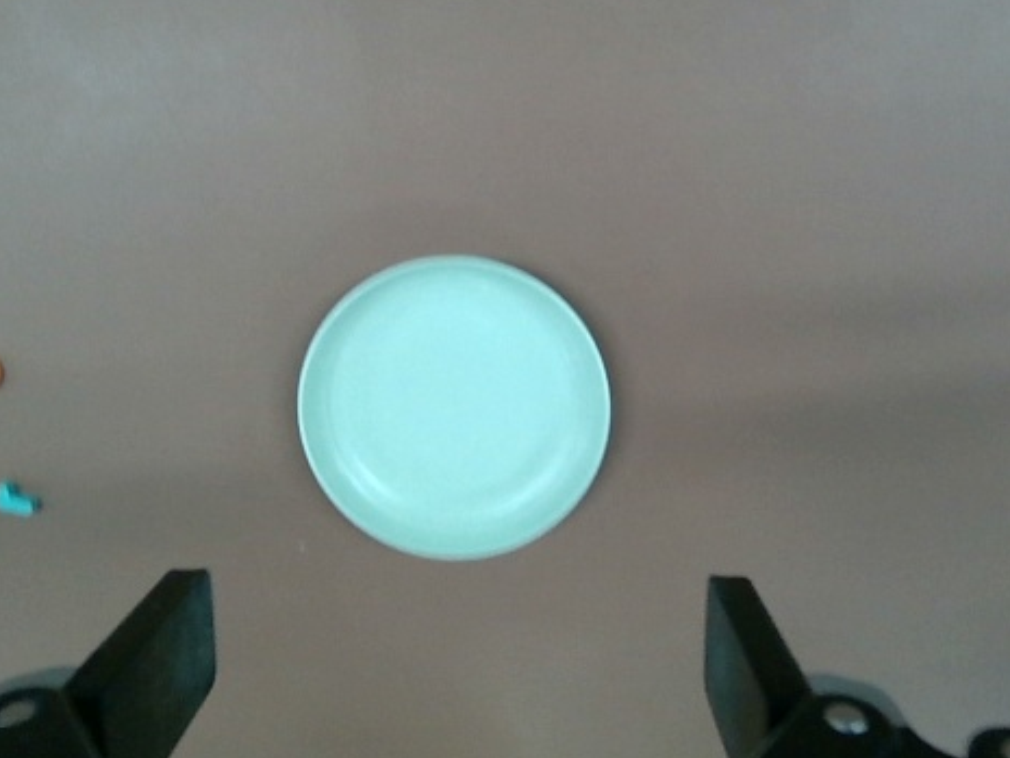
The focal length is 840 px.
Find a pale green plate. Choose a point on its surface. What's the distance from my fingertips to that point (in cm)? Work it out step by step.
Where the fingertips would meet: at (467, 594), depth ≈ 16.4 cm
Pale green plate: at (452, 381), depth ≈ 55.2 cm
Ahead = object depth - fingertip depth = 55.2 - 16.4 = 38.8 cm
Right of the fingertips ≈ -3.5 cm
Down from the fingertips ≈ 0.1 cm
Distance = √(ahead² + right² + down²) = √(38.8² + (-3.5)² + 0.1²) = 39.0 cm
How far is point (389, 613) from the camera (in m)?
0.584
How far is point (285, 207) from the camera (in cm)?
53.8
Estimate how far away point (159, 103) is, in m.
0.527
